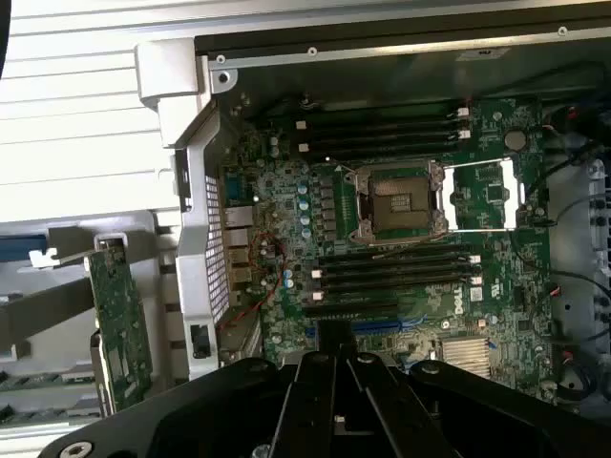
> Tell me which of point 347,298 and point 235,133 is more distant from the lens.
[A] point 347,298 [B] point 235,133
[A] point 347,298
